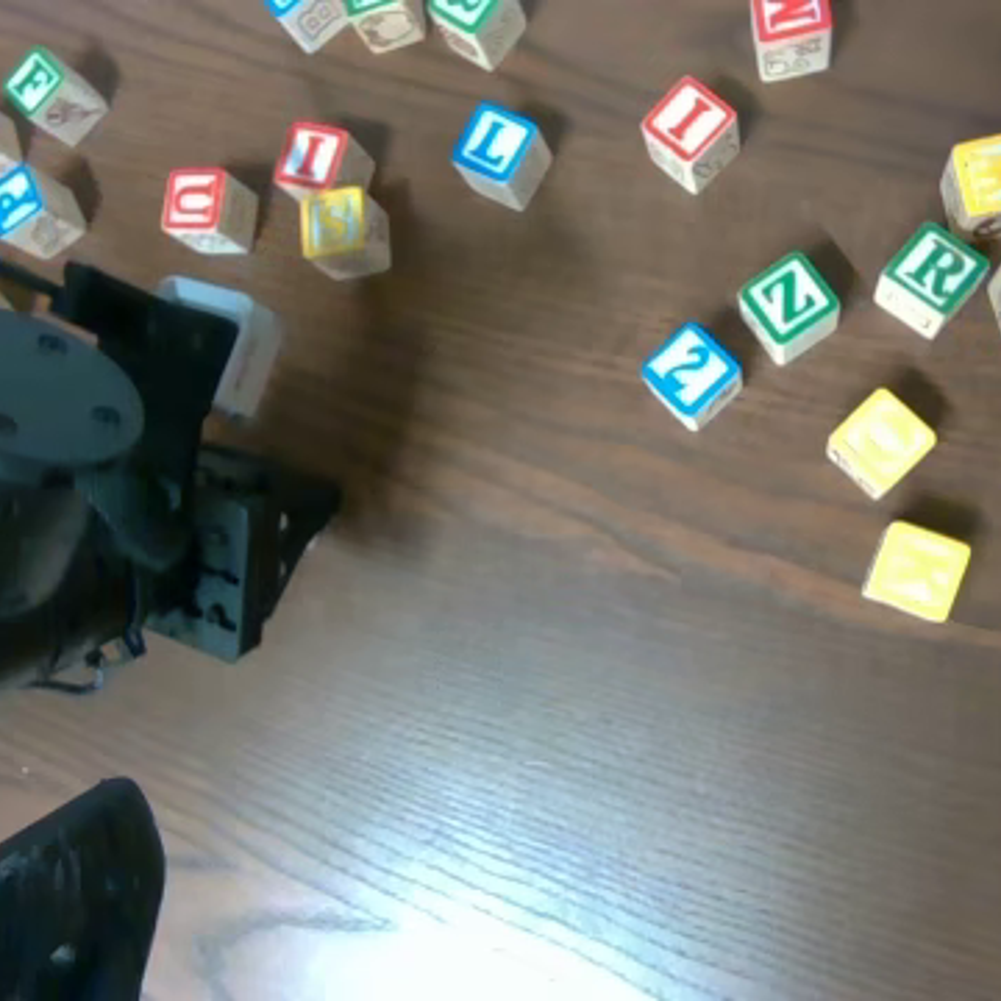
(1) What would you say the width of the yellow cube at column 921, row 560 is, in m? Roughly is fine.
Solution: I'd put it at 0.03 m.
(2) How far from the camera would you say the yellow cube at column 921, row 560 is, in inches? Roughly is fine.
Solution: The camera is 13 in from the yellow cube at column 921, row 560.
